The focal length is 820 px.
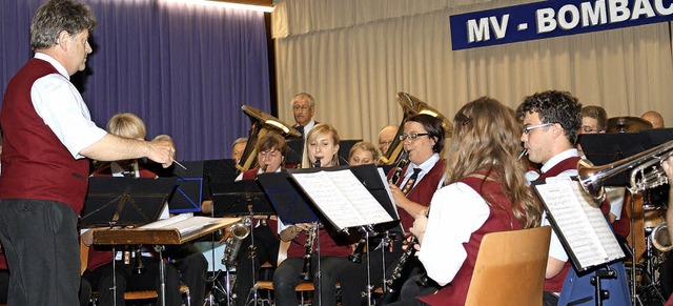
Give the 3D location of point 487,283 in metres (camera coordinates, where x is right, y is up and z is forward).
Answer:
(0.56, -0.48, 3.03)

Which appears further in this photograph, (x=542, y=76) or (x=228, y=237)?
(x=542, y=76)

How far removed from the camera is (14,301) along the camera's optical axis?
3.61 metres

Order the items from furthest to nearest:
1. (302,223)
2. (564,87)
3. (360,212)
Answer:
(564,87), (302,223), (360,212)

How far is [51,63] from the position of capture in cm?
370

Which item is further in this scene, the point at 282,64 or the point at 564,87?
the point at 282,64

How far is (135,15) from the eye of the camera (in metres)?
10.1

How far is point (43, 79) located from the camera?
141 inches

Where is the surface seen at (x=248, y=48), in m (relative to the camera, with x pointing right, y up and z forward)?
(-1.21, 1.44, 11.34)

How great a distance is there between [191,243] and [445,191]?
11.7ft

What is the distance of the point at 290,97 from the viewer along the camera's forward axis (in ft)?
37.8

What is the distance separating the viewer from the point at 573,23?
891cm

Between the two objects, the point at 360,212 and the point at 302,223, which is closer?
the point at 360,212

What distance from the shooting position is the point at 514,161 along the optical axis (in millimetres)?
3445

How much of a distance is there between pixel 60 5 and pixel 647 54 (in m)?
6.71

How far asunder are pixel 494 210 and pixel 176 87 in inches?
308

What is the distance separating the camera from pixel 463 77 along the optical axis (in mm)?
9930

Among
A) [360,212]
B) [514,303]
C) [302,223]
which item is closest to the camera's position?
[514,303]

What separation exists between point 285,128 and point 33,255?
14.6 ft

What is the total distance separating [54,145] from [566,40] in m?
6.85

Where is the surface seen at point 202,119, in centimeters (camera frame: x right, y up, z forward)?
(-176, 44, 1080)

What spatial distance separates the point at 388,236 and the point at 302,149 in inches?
87.2

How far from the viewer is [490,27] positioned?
957cm
